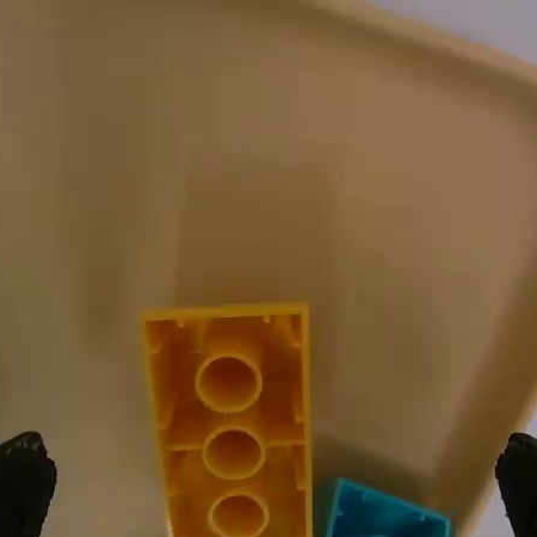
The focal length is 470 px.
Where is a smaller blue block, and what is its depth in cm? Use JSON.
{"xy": [392, 528], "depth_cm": 11.8}
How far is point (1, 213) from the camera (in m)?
0.10
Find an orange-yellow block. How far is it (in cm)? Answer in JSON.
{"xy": [236, 408], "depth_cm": 9.4}
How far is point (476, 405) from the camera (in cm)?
11.8
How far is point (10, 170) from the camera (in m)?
0.10
